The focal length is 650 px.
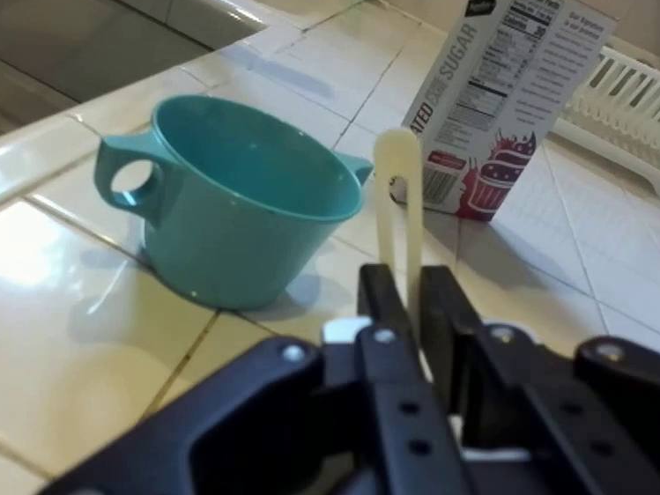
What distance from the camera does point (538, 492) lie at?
9.1 centimetres

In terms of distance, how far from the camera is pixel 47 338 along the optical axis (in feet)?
0.728

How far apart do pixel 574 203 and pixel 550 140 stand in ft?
0.794

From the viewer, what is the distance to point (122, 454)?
9.3 centimetres

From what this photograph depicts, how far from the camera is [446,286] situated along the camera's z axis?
0.156 meters

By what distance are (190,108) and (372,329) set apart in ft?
0.621

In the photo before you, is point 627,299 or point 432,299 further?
point 627,299

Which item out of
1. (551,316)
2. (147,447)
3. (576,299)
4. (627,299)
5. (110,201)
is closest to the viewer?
(147,447)

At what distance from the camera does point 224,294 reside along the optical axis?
0.268m

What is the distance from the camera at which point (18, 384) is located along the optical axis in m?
0.202

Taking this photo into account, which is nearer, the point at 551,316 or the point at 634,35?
the point at 551,316

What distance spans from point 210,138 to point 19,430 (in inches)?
6.25

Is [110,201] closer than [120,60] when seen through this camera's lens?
Yes

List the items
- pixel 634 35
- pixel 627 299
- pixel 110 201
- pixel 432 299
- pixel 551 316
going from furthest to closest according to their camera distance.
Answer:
1. pixel 634 35
2. pixel 627 299
3. pixel 551 316
4. pixel 110 201
5. pixel 432 299

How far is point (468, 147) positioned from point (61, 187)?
279 mm

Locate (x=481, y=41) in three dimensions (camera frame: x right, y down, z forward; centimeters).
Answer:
(9.6, -13.1, 41.6)

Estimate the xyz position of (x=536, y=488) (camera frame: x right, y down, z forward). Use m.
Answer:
(0.028, 0.033, 0.092)

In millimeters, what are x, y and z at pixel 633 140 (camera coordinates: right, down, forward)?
(440, -157, 967)

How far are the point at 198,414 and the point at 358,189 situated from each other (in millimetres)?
200

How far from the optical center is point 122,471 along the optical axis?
0.292 ft

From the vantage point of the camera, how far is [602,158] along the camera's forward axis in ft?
3.102

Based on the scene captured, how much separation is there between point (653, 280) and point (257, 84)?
389mm

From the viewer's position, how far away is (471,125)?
0.450 meters
